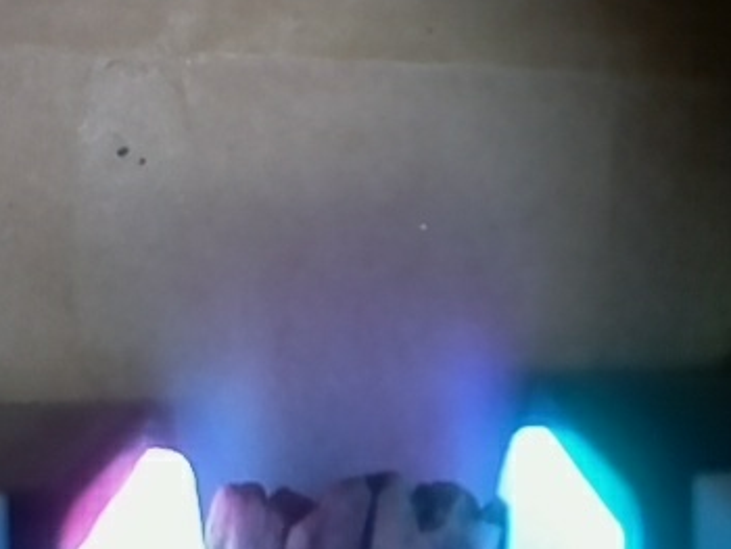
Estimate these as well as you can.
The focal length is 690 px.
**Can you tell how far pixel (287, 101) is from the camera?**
roughly 3.6 in

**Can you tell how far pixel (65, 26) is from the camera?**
roughly 3.5 in

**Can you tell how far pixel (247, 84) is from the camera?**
roughly 3.6 in

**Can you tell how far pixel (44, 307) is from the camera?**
roughly 3.7 in

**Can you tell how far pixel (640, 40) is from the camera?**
roughly 3.6 in

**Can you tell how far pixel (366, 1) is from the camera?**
roughly 3.5 in

